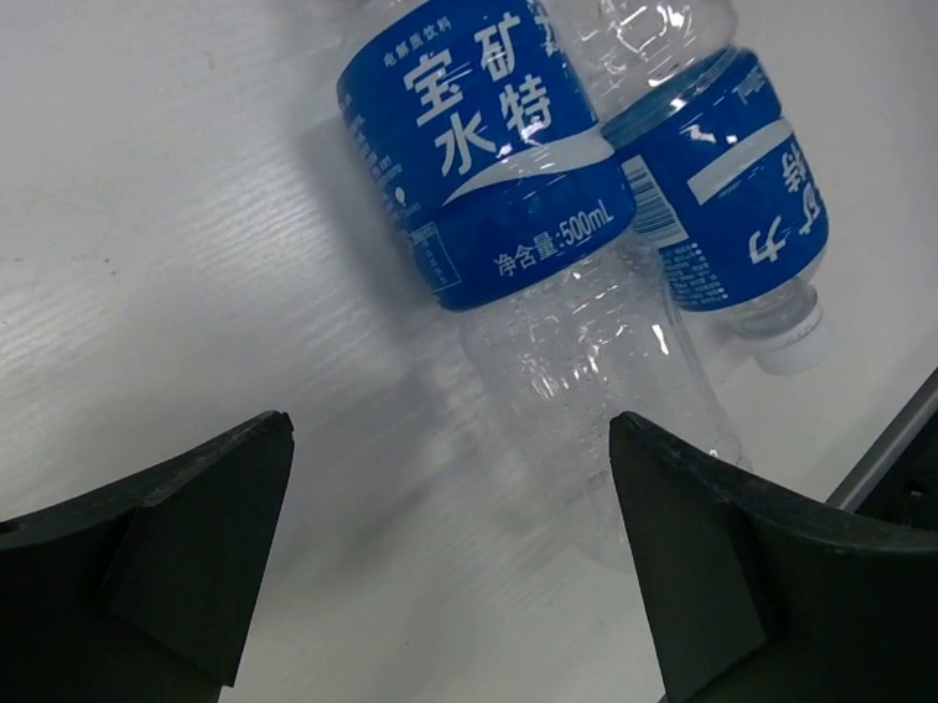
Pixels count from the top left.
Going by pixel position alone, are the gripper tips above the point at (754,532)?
Yes.

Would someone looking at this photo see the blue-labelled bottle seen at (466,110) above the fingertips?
Yes.

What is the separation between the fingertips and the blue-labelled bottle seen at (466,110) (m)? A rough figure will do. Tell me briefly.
0.08 metres from the fingertips.

